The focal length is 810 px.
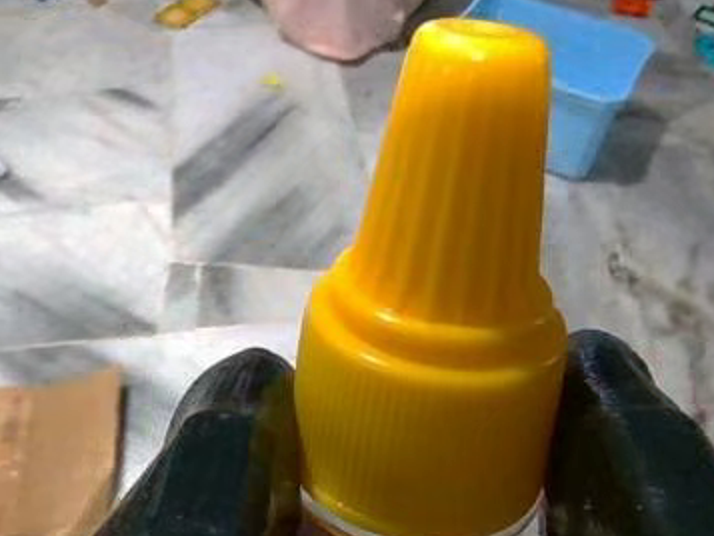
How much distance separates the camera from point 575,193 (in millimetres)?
1324

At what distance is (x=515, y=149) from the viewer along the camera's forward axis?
67 mm

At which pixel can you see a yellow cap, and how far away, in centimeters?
[437,281], 6.9 centimeters

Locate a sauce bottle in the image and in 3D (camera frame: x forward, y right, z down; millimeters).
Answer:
(419, 461), at (73, 6, 18)

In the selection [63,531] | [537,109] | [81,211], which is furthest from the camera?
[81,211]

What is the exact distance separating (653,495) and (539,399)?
0.56 inches

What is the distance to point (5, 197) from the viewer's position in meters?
1.211

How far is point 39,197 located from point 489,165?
1.254 metres

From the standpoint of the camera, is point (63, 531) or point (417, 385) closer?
point (417, 385)

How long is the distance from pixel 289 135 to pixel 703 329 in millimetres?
715

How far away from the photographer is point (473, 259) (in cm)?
6.8

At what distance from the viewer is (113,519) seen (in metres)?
0.064

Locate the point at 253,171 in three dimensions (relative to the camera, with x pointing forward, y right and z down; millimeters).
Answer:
(1298, -166, -153)

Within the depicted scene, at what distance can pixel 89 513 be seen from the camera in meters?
0.863

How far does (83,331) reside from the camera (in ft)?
3.452

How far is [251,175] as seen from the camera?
129.0 cm

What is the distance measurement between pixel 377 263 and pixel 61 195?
1.243 meters

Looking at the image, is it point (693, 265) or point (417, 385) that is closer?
point (417, 385)

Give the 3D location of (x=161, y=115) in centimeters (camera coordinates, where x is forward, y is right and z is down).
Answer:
(137.7, -33.1, -25.6)
